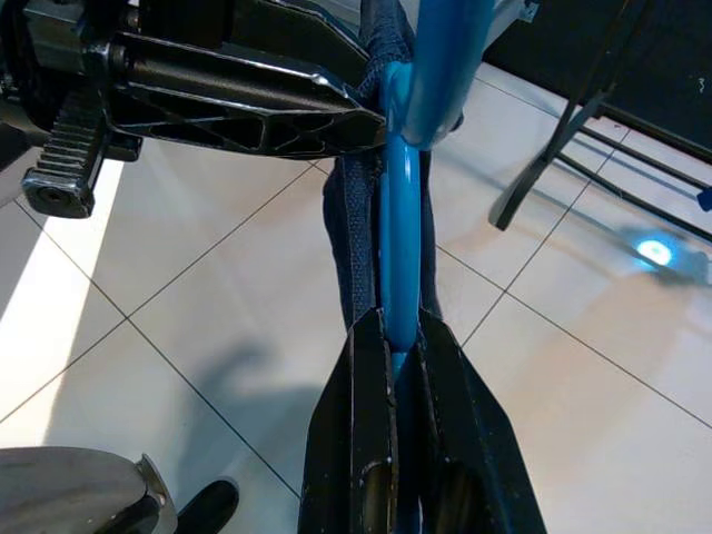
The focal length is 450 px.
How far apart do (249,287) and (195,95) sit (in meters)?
0.841

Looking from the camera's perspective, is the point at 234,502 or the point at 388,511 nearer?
the point at 388,511

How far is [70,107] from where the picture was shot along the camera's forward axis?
4.43 inches

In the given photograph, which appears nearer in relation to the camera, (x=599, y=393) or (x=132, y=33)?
(x=132, y=33)

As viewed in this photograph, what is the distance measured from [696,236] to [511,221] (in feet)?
1.230

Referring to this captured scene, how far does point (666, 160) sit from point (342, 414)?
3.953ft

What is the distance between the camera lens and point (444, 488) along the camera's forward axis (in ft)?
0.207

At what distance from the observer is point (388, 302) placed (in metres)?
0.081

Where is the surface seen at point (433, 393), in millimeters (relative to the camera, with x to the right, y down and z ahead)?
(12, 22, 72)

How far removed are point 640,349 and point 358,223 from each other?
890 millimetres

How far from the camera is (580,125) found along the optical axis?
0.872m

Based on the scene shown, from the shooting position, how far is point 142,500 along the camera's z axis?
412mm

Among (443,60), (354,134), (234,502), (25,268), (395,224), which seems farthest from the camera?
(25,268)

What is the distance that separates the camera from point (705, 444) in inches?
28.64

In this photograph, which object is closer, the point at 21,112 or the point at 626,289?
the point at 21,112

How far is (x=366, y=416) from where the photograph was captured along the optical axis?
0.222ft

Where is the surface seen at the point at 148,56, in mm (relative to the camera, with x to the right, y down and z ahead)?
(-45, -43, 97)

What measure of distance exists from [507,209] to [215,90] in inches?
34.19

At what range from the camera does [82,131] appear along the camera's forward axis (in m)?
0.110

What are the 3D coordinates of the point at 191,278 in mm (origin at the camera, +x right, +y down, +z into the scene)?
(-343, 45, 926)

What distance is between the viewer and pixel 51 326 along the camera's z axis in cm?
88.2

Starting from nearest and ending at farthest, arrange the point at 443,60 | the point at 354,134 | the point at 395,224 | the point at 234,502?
the point at 443,60 → the point at 395,224 → the point at 354,134 → the point at 234,502

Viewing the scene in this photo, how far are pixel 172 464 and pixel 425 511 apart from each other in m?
0.828
